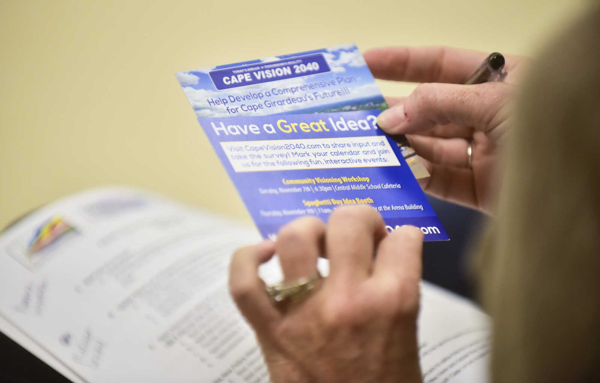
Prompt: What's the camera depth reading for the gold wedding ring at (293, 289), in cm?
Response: 23.3 cm

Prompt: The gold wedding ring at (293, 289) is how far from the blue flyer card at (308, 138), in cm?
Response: 7.7 cm

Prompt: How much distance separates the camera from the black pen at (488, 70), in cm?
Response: 27.3 cm

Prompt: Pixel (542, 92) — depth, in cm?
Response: 15.9 cm

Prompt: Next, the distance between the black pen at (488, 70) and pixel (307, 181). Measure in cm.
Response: 10.8 cm

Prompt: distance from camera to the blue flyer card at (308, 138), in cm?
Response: 26.8 cm

